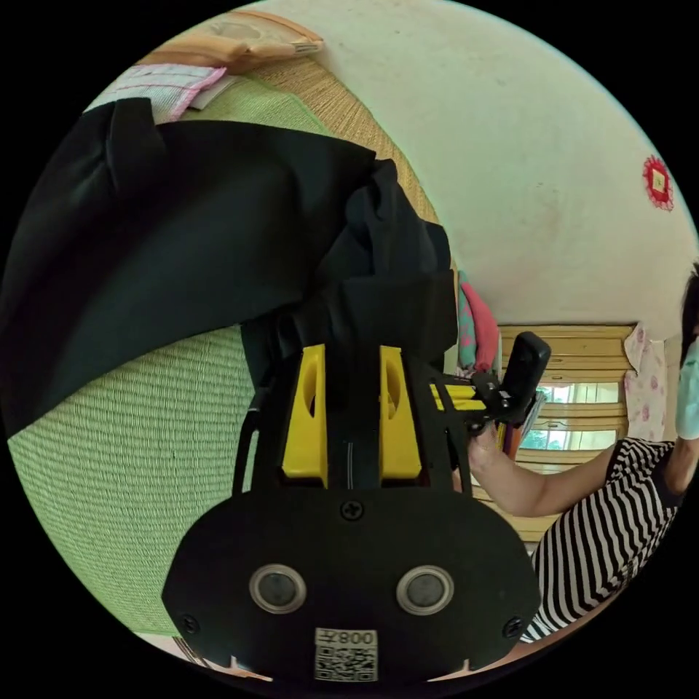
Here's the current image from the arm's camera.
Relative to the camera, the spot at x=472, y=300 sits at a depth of 95.7 centimetres.
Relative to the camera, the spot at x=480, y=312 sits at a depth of 96.7 centimetres.
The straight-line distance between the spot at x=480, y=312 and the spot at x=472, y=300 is 8.0 centimetres.
